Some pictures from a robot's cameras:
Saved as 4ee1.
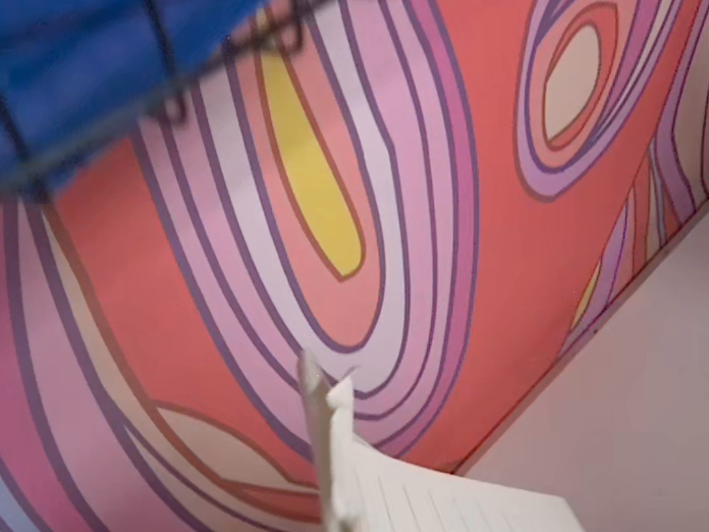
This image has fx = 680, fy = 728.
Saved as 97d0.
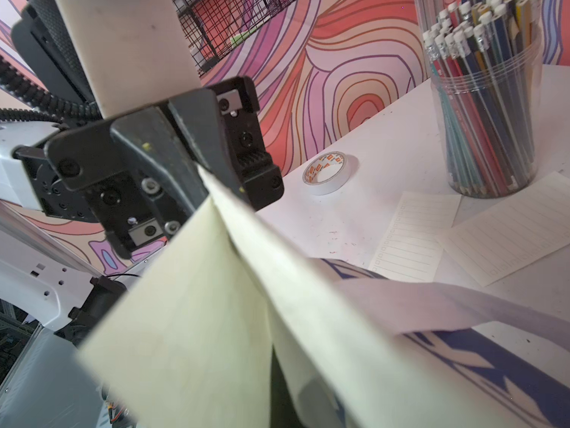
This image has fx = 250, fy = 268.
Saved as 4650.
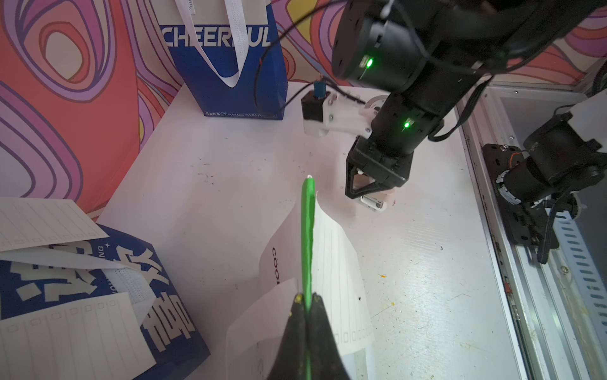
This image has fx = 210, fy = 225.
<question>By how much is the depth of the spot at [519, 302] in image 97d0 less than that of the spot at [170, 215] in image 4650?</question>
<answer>16 cm</answer>
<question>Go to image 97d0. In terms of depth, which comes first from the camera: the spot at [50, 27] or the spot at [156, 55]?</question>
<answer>the spot at [156, 55]</answer>
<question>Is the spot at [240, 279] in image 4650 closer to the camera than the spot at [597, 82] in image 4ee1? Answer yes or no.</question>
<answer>yes</answer>
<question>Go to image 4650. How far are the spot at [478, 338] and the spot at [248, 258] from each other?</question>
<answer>~36 cm</answer>
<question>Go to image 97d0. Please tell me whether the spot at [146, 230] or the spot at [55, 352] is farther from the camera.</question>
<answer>the spot at [55, 352]</answer>
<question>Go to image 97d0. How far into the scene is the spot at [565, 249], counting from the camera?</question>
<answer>~25 cm</answer>
